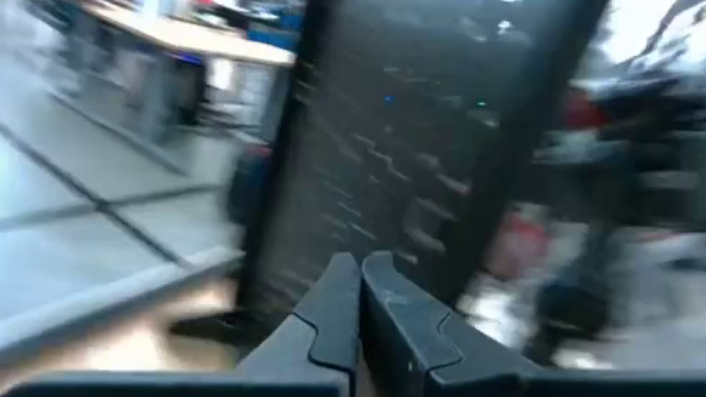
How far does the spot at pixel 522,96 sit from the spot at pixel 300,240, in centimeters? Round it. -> approx. 21cm
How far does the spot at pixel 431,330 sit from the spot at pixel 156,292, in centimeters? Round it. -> approx. 47cm
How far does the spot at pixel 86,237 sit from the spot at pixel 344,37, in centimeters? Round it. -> approx. 190cm
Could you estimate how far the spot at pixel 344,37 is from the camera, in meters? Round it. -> approx. 0.35m
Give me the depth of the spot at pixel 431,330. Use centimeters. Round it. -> approx. 7cm
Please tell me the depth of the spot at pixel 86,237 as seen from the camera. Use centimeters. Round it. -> approx. 186cm
